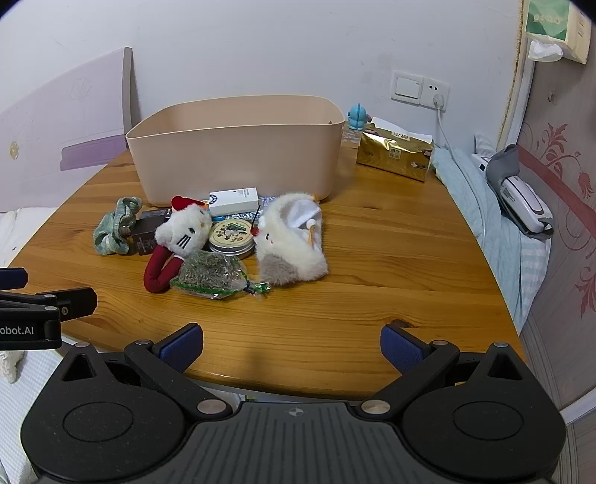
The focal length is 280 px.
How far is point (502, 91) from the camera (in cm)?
54.9
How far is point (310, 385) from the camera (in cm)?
19.9
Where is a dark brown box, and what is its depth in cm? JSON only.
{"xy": [146, 233], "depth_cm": 28.1}
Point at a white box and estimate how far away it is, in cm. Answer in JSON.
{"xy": [234, 199], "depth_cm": 31.5}
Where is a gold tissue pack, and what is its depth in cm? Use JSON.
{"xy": [395, 155], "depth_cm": 43.9}
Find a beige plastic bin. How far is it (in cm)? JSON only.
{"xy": [238, 149], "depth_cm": 29.9}
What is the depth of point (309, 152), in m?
0.313
